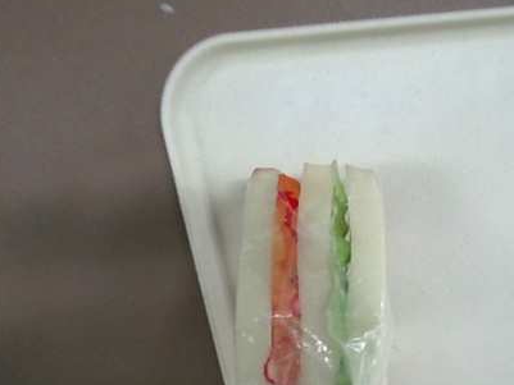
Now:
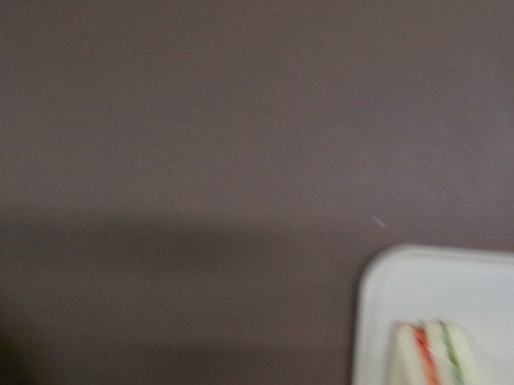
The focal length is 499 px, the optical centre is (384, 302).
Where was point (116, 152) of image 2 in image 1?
out of view
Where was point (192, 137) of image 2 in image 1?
out of view
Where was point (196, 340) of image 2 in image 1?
out of view
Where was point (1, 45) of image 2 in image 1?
out of view
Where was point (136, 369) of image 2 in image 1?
out of view
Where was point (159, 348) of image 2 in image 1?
out of view
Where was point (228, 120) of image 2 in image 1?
out of view
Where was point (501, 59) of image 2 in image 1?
out of view
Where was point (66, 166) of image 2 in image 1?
out of view
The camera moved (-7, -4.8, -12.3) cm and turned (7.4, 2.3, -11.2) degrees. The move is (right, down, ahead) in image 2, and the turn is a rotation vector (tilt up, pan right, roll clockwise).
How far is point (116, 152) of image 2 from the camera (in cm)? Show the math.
Same point in image 1: out of view, so can't triangulate
Depth by eye ≈ 31.3 cm
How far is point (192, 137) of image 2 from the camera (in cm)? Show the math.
Same point in image 1: out of view, so can't triangulate
Depth by eye ≈ 31.7 cm
